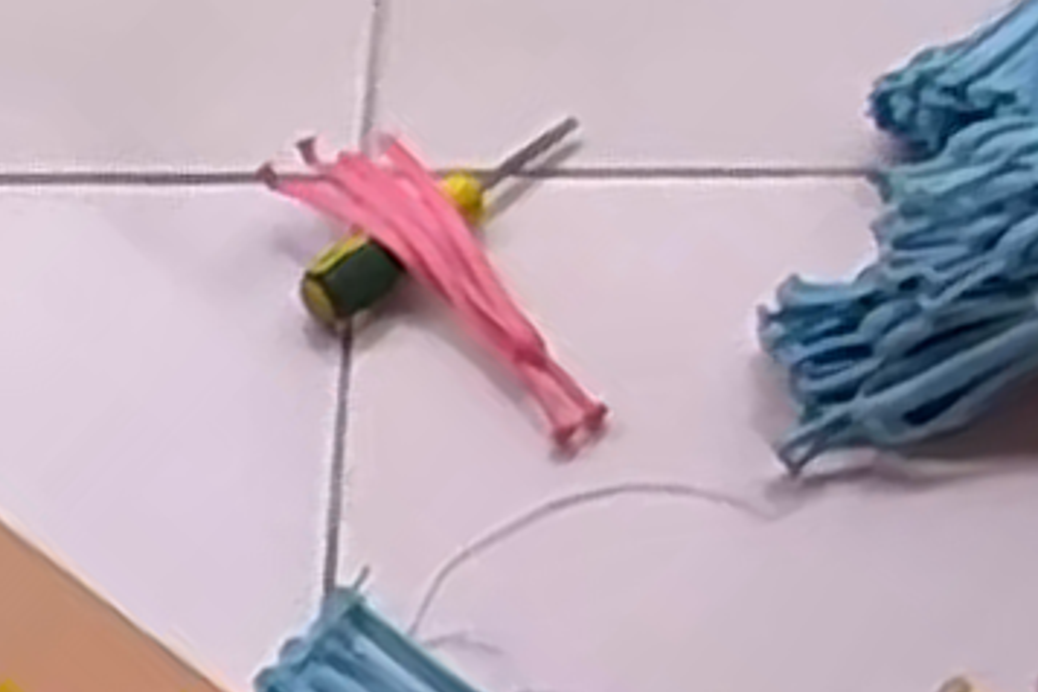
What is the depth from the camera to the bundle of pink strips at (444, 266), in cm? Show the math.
Edge pixels: (299, 141), (605, 420)
Real size parallel to the image plane ≈ 18.4 cm
Size in pixels = √((605 − 299)² + (420 − 141)²) = 414 px
Focal length ≈ 2140 px
Depth = focal length × real size / size in pixels = 2140 × 18.4 / 414 = 95.1 cm
